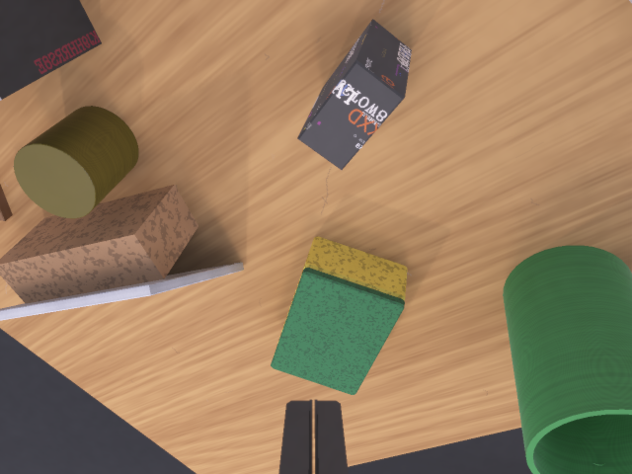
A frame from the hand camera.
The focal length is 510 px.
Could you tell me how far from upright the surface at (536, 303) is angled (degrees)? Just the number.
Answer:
0
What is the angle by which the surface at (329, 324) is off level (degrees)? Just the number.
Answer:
0
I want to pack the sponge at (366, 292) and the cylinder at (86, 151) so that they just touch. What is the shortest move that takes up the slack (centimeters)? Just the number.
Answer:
11.8
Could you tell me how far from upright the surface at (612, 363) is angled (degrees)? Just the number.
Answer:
0
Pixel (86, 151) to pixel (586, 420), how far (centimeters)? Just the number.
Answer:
30.3
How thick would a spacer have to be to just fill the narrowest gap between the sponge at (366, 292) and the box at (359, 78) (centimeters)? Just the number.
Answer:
8.5
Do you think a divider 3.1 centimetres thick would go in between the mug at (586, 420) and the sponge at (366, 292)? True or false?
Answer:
True
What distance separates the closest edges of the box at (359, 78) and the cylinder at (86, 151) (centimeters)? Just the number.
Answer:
11.9
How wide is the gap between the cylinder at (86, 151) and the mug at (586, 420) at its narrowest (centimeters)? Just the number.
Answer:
23.6
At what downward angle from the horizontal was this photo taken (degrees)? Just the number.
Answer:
52
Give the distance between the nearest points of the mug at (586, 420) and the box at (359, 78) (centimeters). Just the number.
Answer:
13.2
